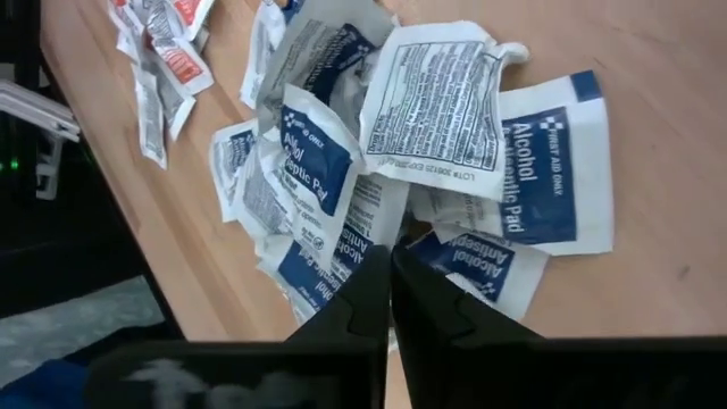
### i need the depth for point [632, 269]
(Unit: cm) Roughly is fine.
Roughly 9cm.

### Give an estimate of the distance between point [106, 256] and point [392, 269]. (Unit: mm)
My estimate is 2720mm.

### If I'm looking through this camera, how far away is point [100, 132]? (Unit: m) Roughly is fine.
Close to 0.31m.

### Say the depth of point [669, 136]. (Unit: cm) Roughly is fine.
About 8cm from the camera.

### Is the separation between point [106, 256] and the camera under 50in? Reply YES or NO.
NO

